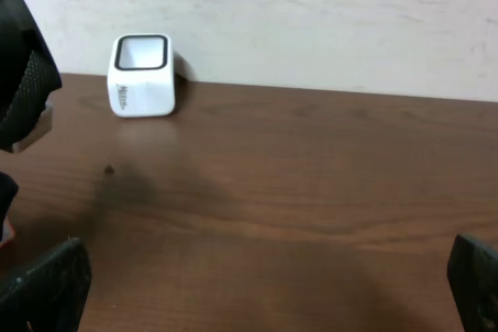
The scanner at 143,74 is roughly 8.8 cm across.
